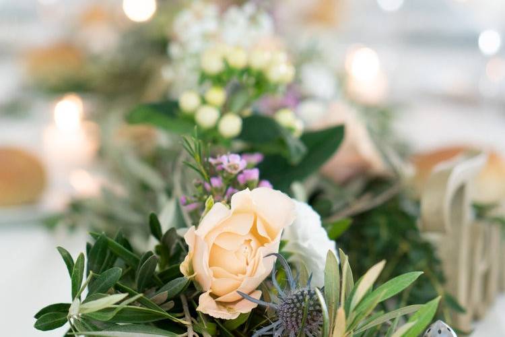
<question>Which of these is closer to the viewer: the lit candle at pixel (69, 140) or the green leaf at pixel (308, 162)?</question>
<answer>The green leaf</answer>
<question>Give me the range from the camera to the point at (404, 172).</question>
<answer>52.4 centimeters</answer>
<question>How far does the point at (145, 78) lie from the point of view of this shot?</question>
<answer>88.8 centimeters</answer>
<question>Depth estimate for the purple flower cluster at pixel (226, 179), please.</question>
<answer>35.8 centimeters</answer>
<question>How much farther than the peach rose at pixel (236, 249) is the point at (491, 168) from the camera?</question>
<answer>20.2 centimeters</answer>
